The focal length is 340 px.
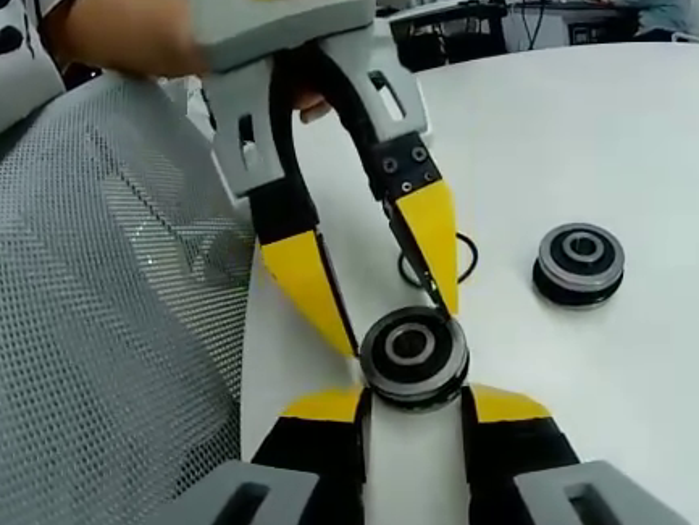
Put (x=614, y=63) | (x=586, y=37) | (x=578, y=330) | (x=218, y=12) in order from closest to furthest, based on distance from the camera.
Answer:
(x=218, y=12) → (x=578, y=330) → (x=614, y=63) → (x=586, y=37)

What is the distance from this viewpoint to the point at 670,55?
34.7 centimetres

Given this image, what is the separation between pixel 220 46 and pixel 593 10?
213.8 cm

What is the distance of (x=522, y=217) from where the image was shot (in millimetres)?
179

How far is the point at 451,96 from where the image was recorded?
1.221 feet

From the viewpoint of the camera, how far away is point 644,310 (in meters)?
0.11

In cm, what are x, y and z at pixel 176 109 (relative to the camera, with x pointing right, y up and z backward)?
(-16.5, 13.3, -26.3)

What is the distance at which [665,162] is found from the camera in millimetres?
164

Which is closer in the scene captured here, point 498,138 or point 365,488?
point 365,488

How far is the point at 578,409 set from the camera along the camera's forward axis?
0.10m

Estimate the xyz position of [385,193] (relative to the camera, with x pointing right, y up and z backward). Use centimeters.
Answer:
(1.2, 2.5, -12.0)

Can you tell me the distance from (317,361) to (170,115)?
24.4 centimetres

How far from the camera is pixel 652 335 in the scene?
0.321ft

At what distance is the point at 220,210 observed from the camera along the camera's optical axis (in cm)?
26.2

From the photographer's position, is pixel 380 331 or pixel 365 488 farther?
pixel 380 331

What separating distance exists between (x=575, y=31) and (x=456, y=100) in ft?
5.88

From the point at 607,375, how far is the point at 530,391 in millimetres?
32

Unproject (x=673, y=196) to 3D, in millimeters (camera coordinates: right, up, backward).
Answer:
(204, 37, -140)

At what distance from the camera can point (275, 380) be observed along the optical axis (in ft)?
0.51

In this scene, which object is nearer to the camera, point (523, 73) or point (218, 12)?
point (218, 12)

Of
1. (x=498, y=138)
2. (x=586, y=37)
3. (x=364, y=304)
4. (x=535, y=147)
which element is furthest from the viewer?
(x=586, y=37)

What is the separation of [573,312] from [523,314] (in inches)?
0.91

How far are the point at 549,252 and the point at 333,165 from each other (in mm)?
223
